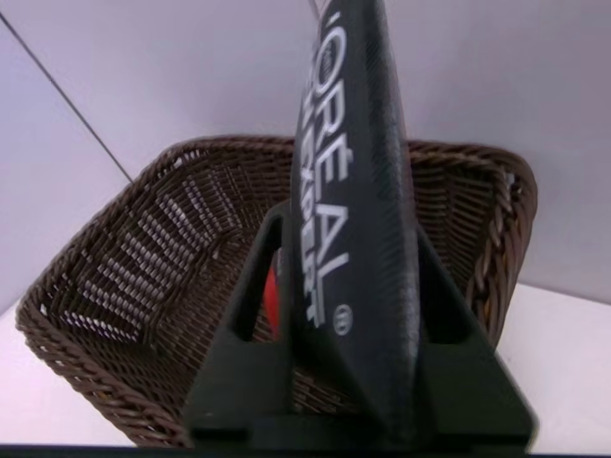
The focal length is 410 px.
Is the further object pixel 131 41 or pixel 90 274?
pixel 131 41

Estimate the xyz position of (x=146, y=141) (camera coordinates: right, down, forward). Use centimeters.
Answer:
(-18.1, -10.0, 46.7)

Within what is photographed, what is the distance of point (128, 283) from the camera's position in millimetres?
332

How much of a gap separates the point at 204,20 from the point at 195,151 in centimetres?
11.1

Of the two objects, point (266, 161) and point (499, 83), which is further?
point (266, 161)

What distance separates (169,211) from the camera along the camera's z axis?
35.8 centimetres

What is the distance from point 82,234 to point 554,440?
1.092 feet

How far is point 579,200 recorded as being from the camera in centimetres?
21.1

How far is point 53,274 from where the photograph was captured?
294 millimetres

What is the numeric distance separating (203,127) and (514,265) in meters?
0.290

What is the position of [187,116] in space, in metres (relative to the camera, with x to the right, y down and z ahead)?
(-0.109, -0.103, 0.379)

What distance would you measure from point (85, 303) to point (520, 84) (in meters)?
0.312

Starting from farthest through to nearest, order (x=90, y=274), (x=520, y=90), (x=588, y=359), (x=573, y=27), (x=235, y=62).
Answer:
(x=90, y=274)
(x=235, y=62)
(x=588, y=359)
(x=520, y=90)
(x=573, y=27)

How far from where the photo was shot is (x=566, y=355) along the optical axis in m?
0.237

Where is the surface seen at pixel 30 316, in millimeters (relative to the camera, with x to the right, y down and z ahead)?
(-182, 58, 268)

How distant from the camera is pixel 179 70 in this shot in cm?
33.7

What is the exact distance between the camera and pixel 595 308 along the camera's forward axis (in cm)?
25.0

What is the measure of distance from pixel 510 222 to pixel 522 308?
0.354 ft

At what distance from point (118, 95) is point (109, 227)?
17.5 centimetres

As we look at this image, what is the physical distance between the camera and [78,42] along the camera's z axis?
0.400m

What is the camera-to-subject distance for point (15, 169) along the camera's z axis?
0.464m

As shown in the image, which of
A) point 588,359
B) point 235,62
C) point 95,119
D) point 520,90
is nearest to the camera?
point 520,90
